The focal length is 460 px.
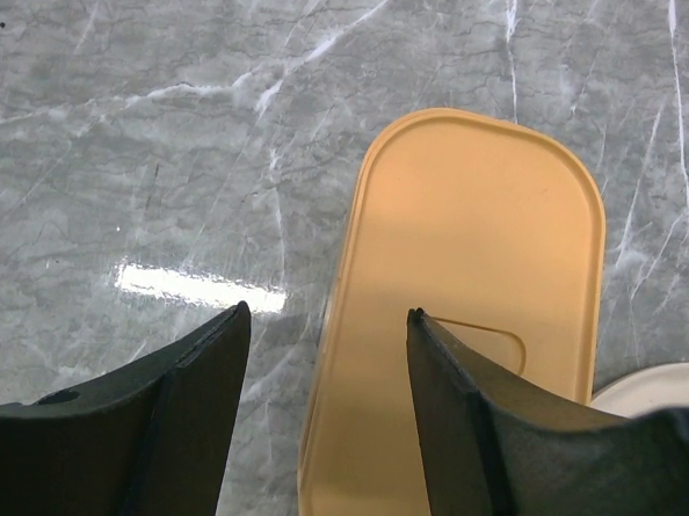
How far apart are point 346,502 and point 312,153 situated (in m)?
0.158

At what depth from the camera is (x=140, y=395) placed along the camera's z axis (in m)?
0.077

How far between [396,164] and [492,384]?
0.115 metres

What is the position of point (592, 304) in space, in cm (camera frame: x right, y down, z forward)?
(9.9, 1.9, 18.0)

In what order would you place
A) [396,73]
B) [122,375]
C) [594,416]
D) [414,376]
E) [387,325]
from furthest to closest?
1. [396,73]
2. [387,325]
3. [414,376]
4. [122,375]
5. [594,416]

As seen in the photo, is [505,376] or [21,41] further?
[21,41]

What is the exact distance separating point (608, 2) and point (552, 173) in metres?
0.151

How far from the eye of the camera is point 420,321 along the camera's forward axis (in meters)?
0.131

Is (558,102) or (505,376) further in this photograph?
(558,102)

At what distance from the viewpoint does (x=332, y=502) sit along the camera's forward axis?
16.0 centimetres

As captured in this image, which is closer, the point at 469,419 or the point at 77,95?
the point at 469,419

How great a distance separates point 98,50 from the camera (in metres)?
0.226

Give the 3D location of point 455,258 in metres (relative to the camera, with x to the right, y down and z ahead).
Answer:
(0.043, 0.000, 0.178)

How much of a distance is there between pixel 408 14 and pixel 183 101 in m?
0.129

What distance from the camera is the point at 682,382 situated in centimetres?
22.5

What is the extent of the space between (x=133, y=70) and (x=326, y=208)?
0.389ft

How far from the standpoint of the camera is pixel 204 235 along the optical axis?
8.61 inches

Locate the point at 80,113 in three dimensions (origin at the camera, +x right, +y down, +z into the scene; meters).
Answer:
(-0.129, -0.071, 0.220)

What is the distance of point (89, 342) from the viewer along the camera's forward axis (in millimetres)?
206

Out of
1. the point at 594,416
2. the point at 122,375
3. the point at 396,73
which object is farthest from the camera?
the point at 396,73

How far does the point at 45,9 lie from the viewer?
22.6cm

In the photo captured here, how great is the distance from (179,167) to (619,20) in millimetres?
261

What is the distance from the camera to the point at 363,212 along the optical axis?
17.8 centimetres
